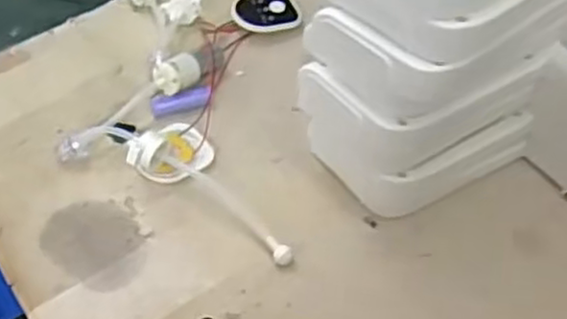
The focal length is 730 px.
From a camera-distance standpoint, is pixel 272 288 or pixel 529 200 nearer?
pixel 272 288

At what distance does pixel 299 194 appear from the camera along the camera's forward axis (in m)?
0.545

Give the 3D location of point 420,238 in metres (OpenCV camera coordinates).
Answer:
(0.094, 0.056, 0.538)

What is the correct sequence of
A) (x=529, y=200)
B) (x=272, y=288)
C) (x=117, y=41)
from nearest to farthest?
1. (x=272, y=288)
2. (x=529, y=200)
3. (x=117, y=41)

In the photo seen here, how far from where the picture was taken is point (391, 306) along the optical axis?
1.651 ft

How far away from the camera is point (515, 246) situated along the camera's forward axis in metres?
0.534

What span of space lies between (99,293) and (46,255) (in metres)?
0.050

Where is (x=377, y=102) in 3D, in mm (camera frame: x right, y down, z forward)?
(54, -33, 449)

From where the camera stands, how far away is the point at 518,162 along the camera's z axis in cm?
57.2

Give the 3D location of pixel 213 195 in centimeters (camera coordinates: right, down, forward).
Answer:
(-5.2, 2.7, 53.8)

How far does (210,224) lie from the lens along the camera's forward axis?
0.525 metres

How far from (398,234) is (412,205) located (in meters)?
0.024

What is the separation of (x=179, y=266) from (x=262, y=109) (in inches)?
6.11

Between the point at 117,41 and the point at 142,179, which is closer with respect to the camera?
the point at 142,179

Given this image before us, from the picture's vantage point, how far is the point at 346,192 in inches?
21.69

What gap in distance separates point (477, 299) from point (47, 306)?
0.289 metres

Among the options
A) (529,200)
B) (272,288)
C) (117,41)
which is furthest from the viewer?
(117,41)

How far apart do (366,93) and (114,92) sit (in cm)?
23.6

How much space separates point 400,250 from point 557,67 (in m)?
0.155

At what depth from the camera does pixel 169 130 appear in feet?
1.858

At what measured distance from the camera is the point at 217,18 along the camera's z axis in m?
0.664

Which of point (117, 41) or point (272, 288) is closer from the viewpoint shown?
point (272, 288)

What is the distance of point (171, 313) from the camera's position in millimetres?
487
